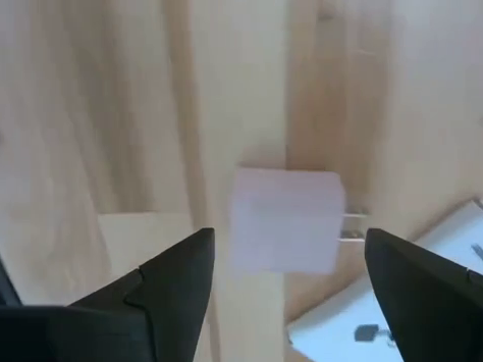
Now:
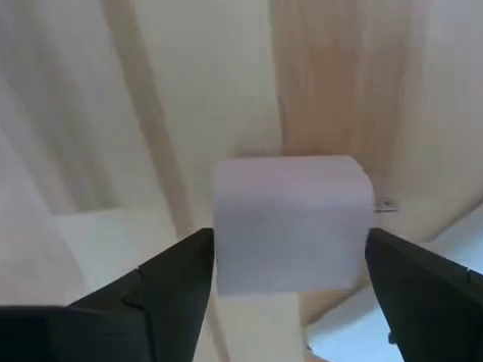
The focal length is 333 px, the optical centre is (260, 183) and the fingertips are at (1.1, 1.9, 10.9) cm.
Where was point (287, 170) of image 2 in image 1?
[289, 183]
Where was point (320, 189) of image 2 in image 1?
[312, 200]
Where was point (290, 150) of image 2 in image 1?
[292, 165]
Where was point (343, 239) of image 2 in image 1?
[323, 243]
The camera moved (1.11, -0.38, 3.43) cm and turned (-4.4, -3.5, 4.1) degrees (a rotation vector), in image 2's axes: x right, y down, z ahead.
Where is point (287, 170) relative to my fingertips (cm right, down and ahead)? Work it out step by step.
Match in image 1: (289, 183)
Lens distortion: small
Without the rotation = (289, 183) rotated by (4.4, 3.5, -4.1) degrees = (309, 154)
Parallax in x = 309 - 287 = 22 px
Pixels from centre = 309 - 260 = 49 px
Depth = (focal length * move right - pixels from centre * move ahead) / parallax = (333 * 1.11 - 49 * 3.43) / 22 = (369.63 - 168.07) / 22 = 201.56 / 22 = 9.2 cm
Right of the camera = (x - centre x) * depth / focal length = (287 - 260) * 9.2 / 333 = 0.7 cm
Down from the camera = (y - centre y) * depth / focal length = (170 - 183) * 9.2 / 333 = -0.4 cm
From the fingertips = (right, down, depth) - fingertips = (0.7, -0.4, 9.2) - (1.1, 1.9, 10.9) = (-0.4, -2.3, -1.7) cm
Is that point where the fingertips would close? no
